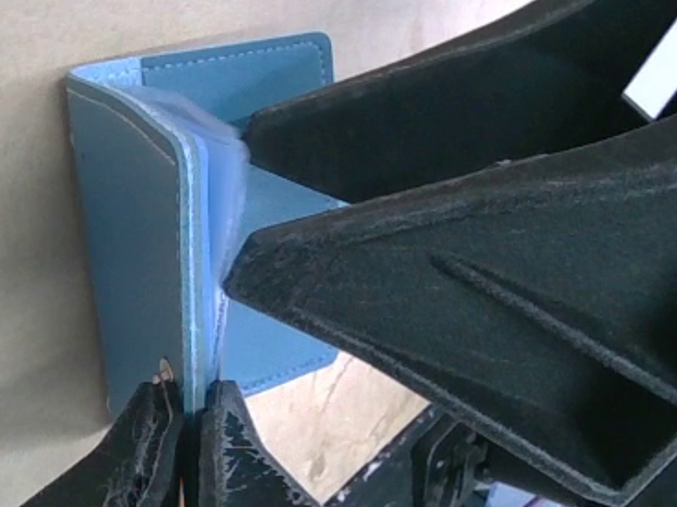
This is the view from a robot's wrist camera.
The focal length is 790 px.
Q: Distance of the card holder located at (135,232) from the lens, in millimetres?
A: Roughly 155 millimetres
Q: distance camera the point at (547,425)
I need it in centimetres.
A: Roughly 15.1 centimetres
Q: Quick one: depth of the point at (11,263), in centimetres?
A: Roughly 17.6 centimetres
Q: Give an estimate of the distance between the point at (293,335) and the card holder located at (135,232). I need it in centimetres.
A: Roughly 8.6 centimetres
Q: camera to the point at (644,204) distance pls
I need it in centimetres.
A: Roughly 13.4 centimetres
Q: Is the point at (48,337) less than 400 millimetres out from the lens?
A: Yes
